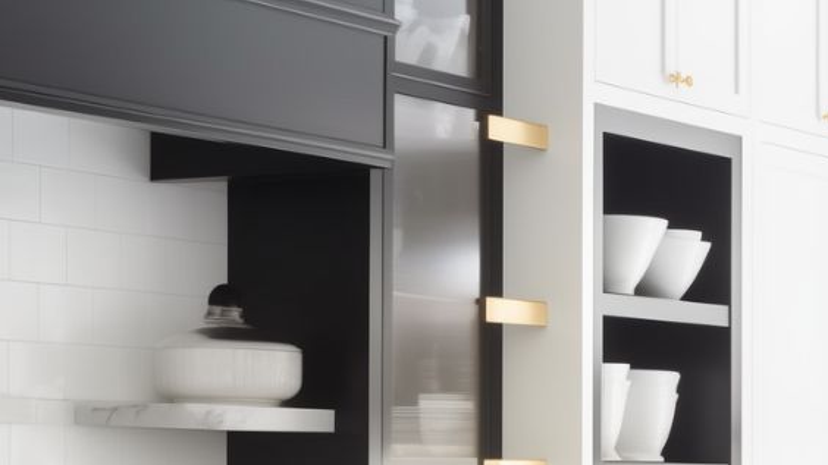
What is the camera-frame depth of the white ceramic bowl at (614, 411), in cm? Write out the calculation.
Edges: (614, 362), (613, 458)
Real span parallel to the image plane ≈ 20.1 cm
Span in pixels = √((614 - 613)² + (458 - 362)²) = 96 px
Focal length ≈ 2410 px
Depth = focal length × real span / span in pixels = 2410 × 20.1 / 96 = 504.6 cm
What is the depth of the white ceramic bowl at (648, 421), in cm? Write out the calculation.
Edges: (656, 369), (640, 461)
Real span parallel to the image plane ≈ 20.3 cm
Span in pixels = √((656 - 640)² + (461 - 369)²) = 93 px
Depth = focal length × real span / span in pixels = 2410 × 20.3 / 93 = 526.1 cm
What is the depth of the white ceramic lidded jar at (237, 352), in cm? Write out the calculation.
Edges: (155, 359), (302, 358)
Real span parallel to the image plane ≈ 27.7 cm
Span in pixels = √((302 - 155)² + (359 - 358)²) = 147 px
Depth = focal length × real span / span in pixels = 2410 × 27.7 / 147 = 454.1 cm
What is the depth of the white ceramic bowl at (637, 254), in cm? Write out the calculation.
Edges: (631, 215), (631, 296)
Real span parallel to the image plane ≈ 17.1 cm
Span in pixels = 296 - 215 = 81 px
Depth = focal length × real span / span in pixels = 2410 × 17.1 / 81 = 508.8 cm
